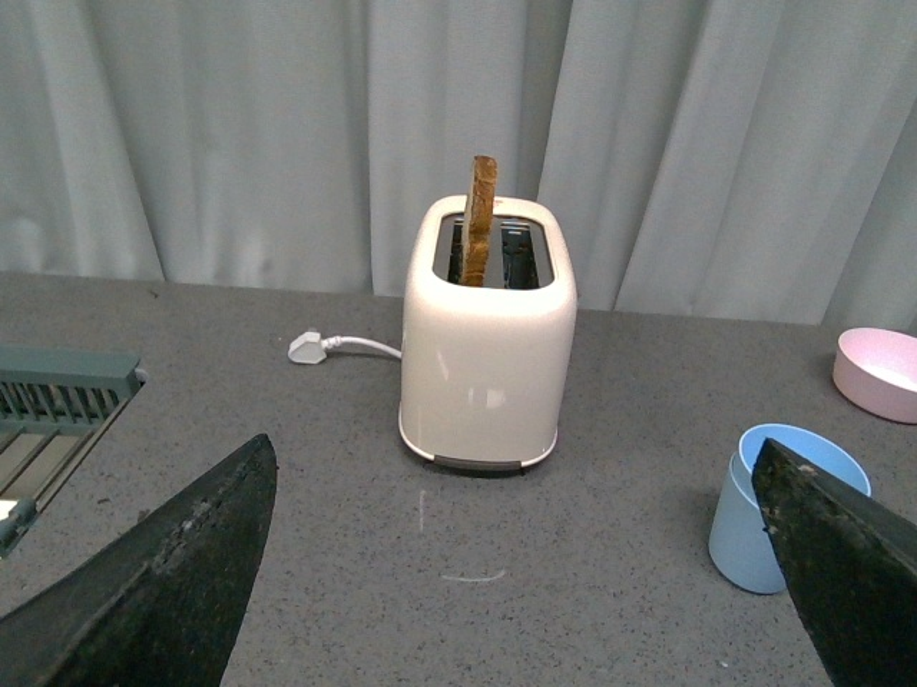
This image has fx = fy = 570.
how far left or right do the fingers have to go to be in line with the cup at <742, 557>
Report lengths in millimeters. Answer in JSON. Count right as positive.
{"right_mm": 184}
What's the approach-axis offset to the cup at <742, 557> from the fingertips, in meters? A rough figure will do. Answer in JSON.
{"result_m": 0.19}
